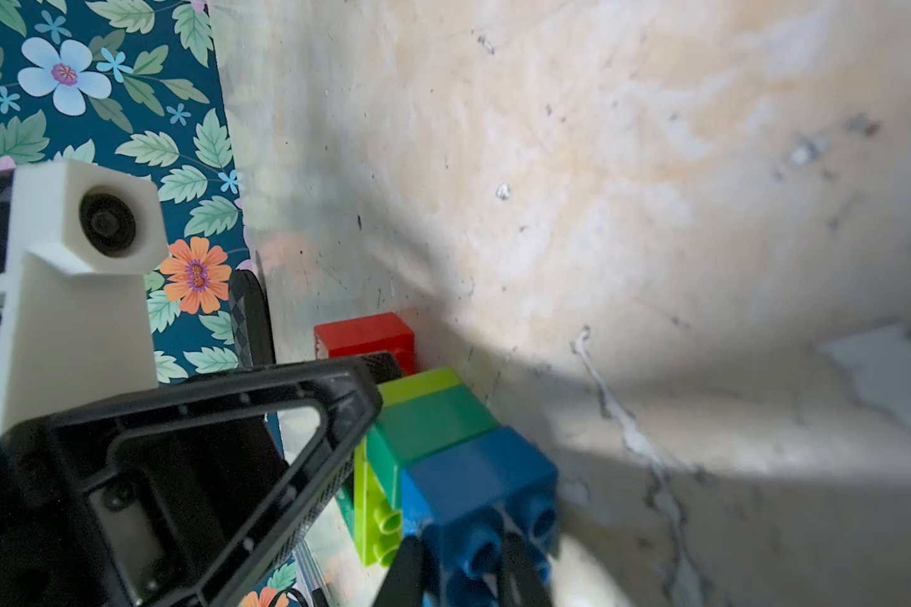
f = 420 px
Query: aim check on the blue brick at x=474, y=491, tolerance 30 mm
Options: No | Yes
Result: Yes
